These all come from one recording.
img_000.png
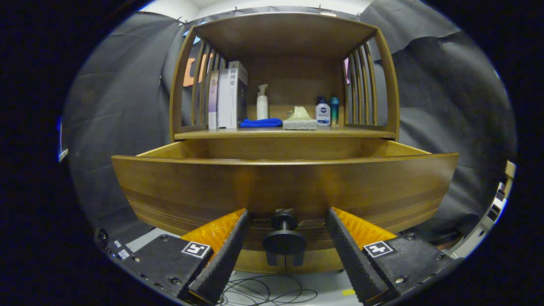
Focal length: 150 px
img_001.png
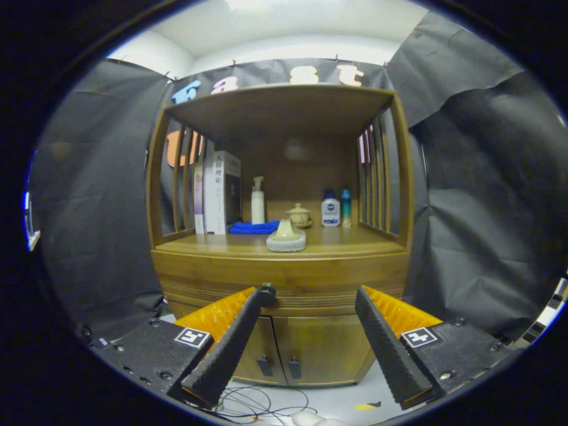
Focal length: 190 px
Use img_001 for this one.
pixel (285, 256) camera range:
32.3 centimetres
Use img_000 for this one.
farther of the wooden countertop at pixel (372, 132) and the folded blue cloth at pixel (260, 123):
the folded blue cloth
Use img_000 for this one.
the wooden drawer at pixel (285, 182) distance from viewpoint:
13.8 centimetres
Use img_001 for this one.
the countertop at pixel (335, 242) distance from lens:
39.6 centimetres
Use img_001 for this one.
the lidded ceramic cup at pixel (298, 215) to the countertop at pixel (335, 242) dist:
21.6 centimetres
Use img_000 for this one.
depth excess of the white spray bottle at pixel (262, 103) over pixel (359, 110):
12.9 centimetres
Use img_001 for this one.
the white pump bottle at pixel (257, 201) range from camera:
63.4 centimetres
